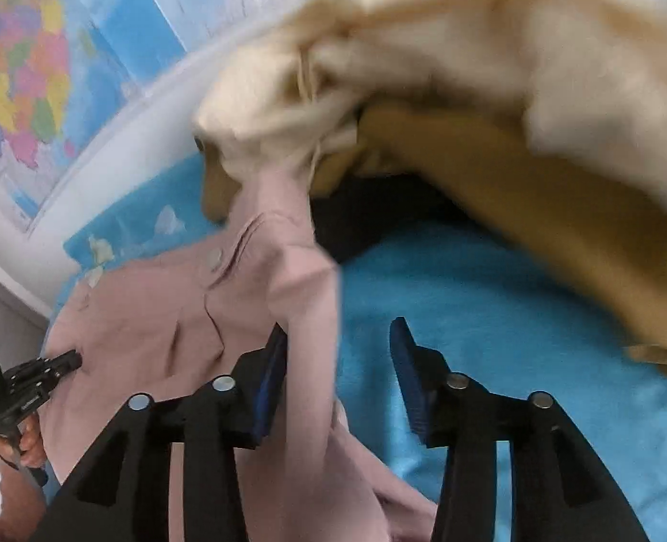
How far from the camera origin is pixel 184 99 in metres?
0.29

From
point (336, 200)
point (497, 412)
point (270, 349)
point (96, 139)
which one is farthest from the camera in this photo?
point (96, 139)

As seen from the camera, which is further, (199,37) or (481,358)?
(199,37)

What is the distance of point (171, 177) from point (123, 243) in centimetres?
21.3

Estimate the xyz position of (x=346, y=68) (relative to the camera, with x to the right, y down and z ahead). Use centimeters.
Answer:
(0.7, -11.3, 13.8)

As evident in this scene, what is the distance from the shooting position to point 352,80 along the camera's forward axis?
14.3 cm

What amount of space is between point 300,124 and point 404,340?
0.13 metres

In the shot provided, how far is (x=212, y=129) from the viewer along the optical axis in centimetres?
14.9

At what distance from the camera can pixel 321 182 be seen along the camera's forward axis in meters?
0.17

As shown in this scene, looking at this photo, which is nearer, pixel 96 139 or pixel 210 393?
pixel 210 393

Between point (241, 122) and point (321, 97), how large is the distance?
4.9 centimetres

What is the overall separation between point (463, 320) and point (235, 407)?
0.13m

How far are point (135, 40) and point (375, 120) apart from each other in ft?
1.07

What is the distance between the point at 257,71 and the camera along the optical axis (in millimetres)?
148

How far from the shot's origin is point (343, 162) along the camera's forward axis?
0.17m

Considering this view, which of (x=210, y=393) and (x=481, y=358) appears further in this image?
(x=481, y=358)

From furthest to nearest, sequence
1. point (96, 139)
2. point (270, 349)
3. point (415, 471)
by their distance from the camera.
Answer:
point (96, 139) > point (415, 471) > point (270, 349)

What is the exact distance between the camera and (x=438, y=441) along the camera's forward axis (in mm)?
64

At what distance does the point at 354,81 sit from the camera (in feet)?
0.47

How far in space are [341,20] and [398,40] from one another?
47 millimetres

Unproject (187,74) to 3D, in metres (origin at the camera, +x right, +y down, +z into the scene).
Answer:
(-0.175, -0.230, 0.262)

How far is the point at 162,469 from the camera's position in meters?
0.05

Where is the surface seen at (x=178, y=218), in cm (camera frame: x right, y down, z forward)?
(-24.1, -7.8, 40.9)
